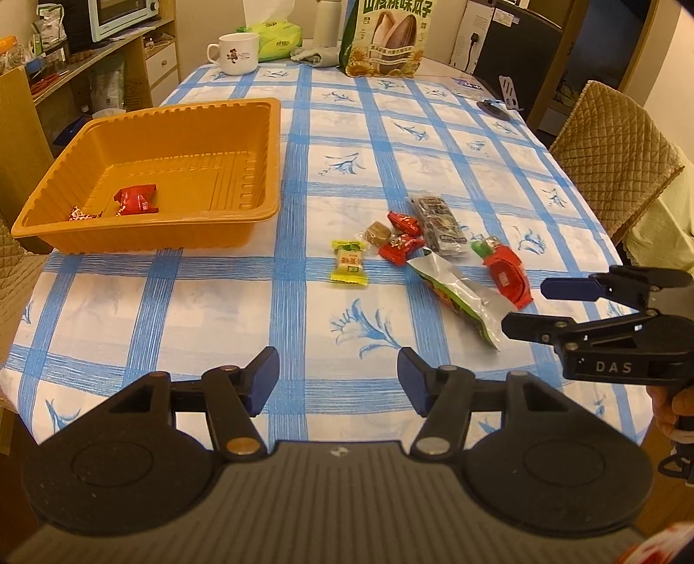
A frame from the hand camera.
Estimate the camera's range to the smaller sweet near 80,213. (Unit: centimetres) 26.7 cm
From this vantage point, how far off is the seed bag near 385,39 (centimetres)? 54.5 cm
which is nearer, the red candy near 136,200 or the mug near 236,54 the red candy
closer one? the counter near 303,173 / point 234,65 the counter near 303,173
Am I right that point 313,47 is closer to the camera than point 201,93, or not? no
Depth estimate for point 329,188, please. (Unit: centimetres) 35.9 cm
